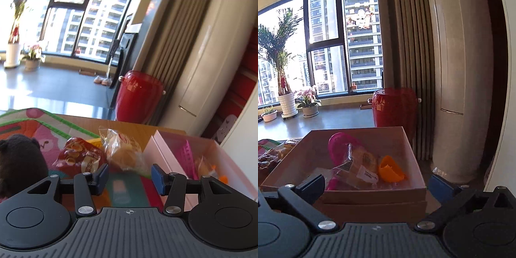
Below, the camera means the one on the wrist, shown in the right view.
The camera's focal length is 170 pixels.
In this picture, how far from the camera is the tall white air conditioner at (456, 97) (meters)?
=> Roughly 0.787 m
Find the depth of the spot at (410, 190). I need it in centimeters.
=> Roughly 15.3 cm
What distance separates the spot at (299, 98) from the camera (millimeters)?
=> Roughly 2539 mm
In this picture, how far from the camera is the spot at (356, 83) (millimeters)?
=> Roughly 2830 mm
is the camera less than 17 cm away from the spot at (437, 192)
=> Yes
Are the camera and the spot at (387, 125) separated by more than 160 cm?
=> No
